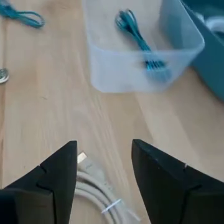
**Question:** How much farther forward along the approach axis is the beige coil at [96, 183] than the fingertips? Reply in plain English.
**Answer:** The approach depth from the fingertips to the beige coil at [96, 183] is about 9.0 cm.

